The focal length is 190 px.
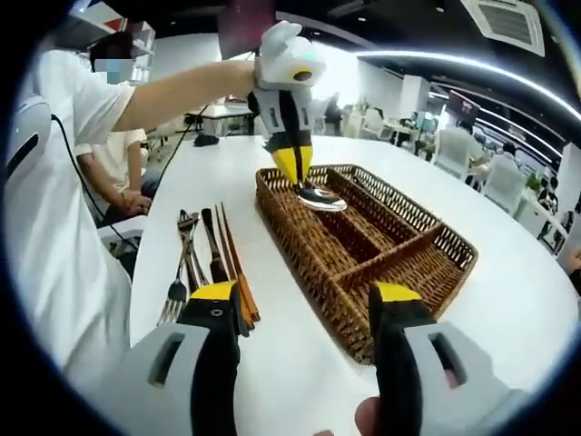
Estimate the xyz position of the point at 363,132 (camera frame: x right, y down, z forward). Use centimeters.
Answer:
(115.2, -131.8, 323.5)

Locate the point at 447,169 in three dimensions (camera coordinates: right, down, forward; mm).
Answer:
(1526, -363, 1566)

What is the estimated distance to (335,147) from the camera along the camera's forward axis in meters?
0.780

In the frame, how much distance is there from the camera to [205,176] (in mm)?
414

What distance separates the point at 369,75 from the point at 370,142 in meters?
4.267

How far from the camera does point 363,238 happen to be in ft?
0.766

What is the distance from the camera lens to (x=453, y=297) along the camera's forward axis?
13.9cm

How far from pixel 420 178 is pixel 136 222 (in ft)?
3.095

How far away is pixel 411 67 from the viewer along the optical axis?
340.8cm

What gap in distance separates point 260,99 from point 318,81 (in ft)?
0.239

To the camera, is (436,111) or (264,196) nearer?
(264,196)

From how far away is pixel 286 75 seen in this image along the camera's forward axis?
17.6 cm

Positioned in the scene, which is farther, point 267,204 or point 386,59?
point 386,59

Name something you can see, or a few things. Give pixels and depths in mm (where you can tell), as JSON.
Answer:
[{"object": "tray", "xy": [300, 243], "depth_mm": 208}, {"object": "white shirt", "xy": [45, 237]}]

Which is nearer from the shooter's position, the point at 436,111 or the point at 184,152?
the point at 184,152

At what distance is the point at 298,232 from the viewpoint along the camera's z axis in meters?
0.212

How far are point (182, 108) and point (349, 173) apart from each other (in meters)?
0.377

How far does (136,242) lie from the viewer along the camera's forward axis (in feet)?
1.185
